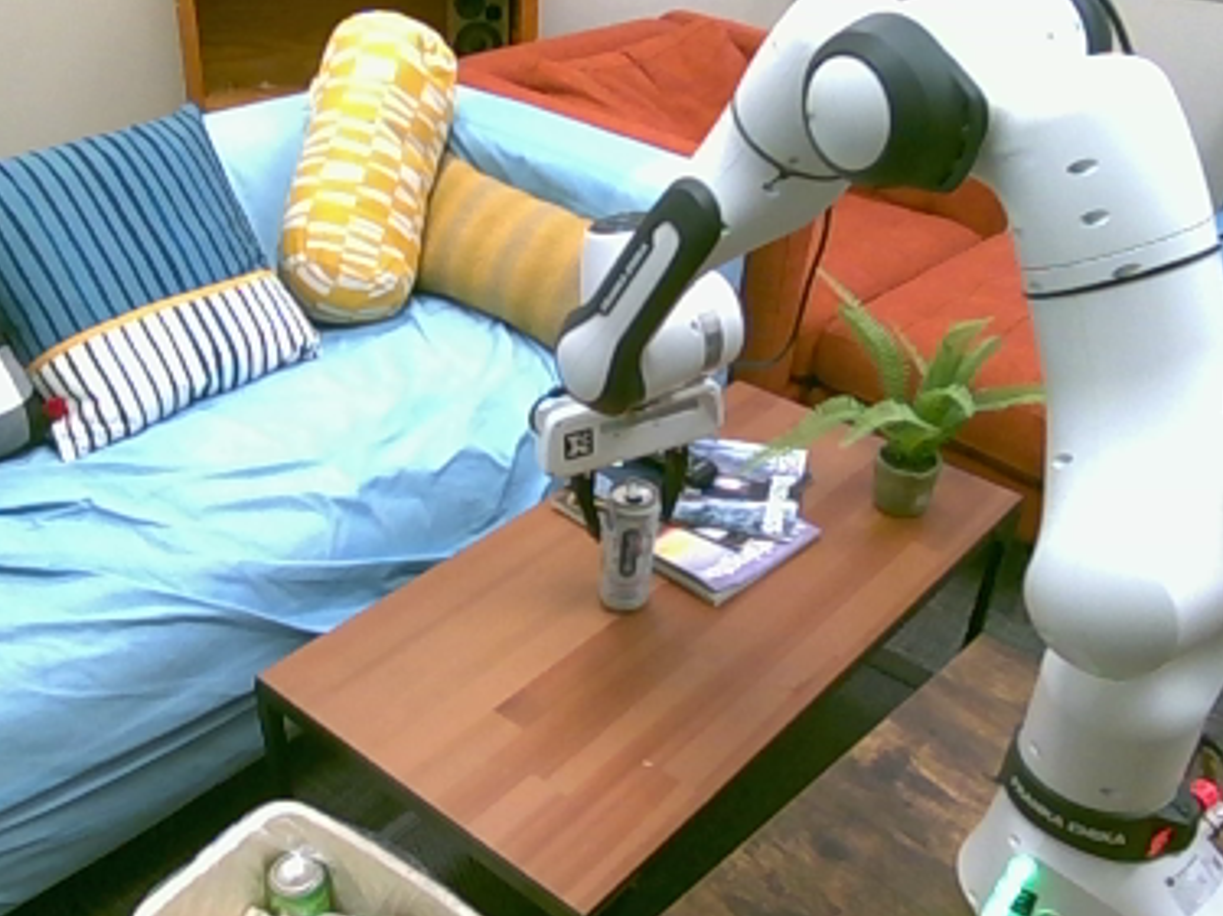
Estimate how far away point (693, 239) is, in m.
0.977
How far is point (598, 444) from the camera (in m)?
1.298
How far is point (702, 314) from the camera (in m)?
1.128
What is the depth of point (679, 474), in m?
1.365
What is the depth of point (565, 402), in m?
1.275
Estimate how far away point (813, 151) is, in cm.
91.1
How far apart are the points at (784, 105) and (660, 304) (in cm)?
18.5
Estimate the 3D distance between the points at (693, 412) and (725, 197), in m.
0.380
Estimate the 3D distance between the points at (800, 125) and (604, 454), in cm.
46.8
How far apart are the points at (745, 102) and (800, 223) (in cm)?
9.9
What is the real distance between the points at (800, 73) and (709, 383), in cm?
44.6
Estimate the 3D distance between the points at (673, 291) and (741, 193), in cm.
9.4
